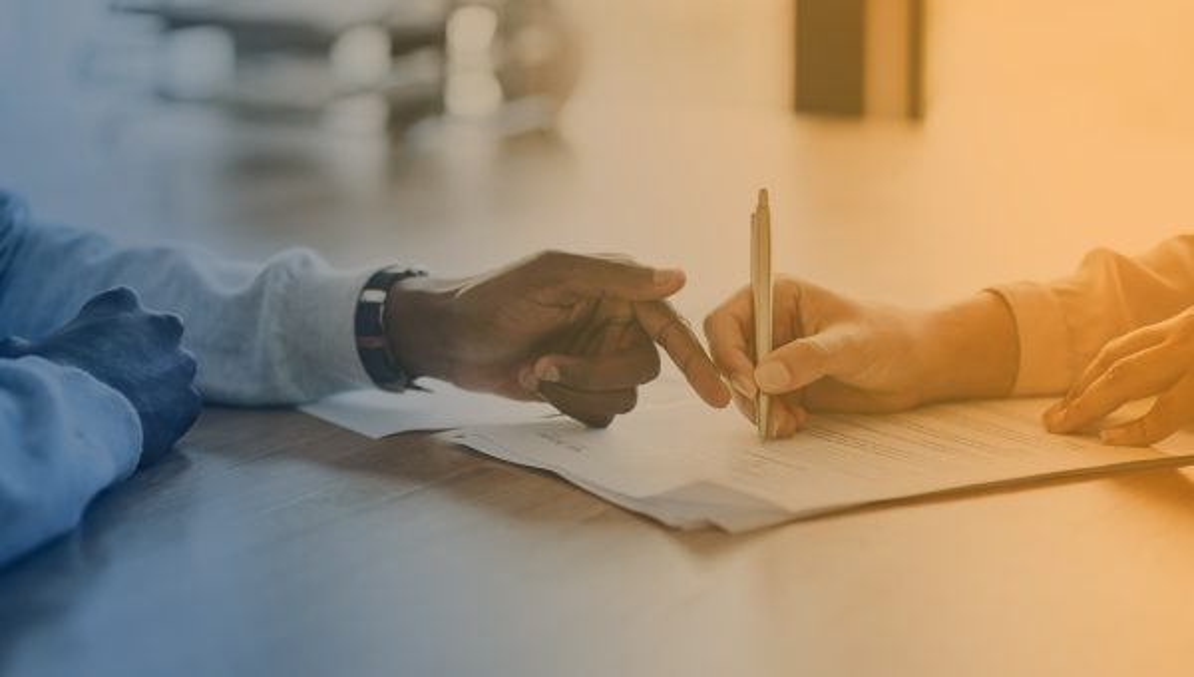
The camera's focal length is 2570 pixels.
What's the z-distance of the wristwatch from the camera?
I'd say 1.49 metres.
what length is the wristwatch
I'd say 0.07 metres.
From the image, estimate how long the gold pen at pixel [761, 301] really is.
close to 0.13 metres
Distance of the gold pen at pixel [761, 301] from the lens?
1.35 metres, roughly.
